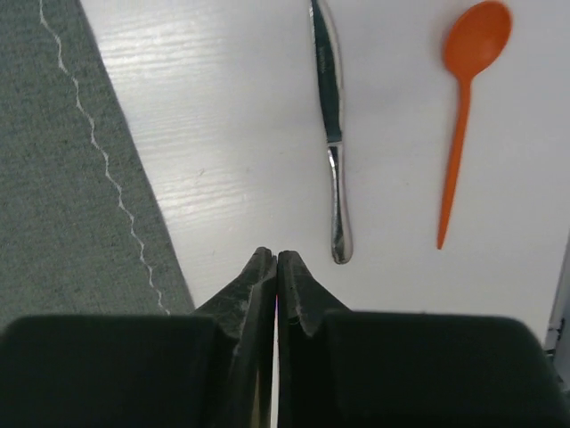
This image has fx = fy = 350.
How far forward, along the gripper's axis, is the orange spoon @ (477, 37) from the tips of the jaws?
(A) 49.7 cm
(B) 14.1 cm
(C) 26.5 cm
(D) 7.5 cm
B
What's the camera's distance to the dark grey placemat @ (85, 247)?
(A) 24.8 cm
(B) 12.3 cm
A
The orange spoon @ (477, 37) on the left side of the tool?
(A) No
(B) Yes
A
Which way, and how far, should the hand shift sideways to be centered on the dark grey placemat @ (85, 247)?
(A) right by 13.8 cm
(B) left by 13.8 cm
B
